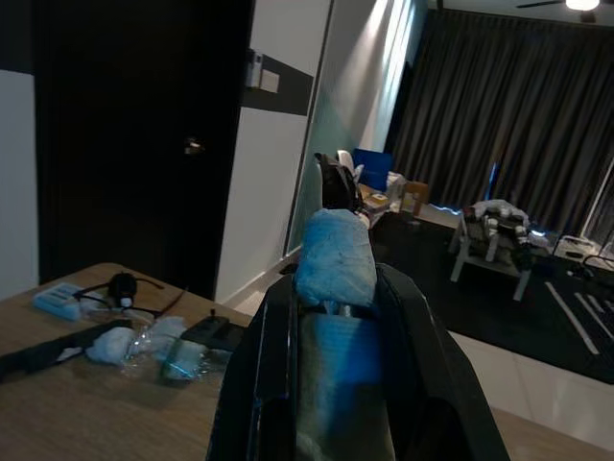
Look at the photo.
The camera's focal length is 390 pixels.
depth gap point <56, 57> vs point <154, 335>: 0.328 m
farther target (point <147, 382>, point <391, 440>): point <147, 382>
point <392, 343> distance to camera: 0.082 m
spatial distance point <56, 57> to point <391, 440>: 1.038 m
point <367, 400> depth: 0.084 m
